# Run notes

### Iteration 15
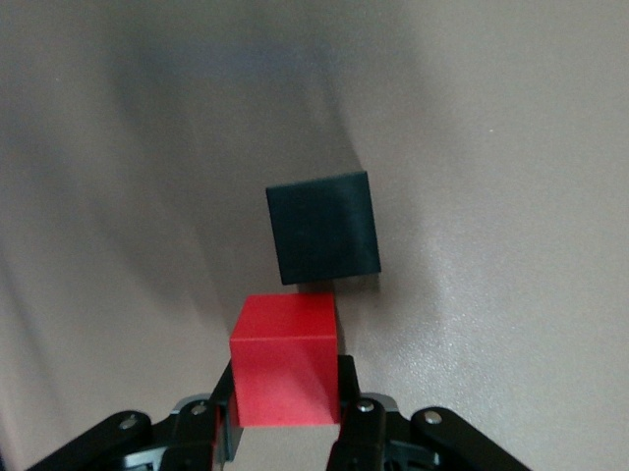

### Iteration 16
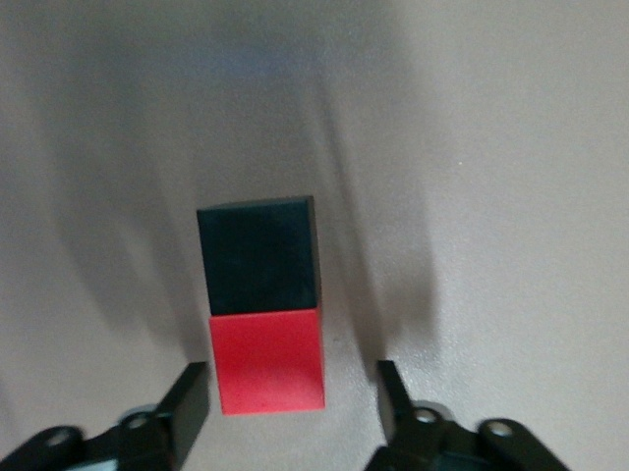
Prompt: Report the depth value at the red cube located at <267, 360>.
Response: 12.1 cm.

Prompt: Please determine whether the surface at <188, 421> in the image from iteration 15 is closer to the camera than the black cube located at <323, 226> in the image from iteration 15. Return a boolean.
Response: True

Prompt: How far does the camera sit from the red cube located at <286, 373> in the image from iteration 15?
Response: 13.0 cm.

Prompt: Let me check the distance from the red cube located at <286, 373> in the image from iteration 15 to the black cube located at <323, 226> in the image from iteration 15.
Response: 5.3 cm.

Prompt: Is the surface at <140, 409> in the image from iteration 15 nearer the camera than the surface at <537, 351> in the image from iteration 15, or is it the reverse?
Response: The surface at <537, 351> in the image from iteration 15.

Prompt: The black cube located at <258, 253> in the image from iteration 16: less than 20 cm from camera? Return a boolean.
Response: True

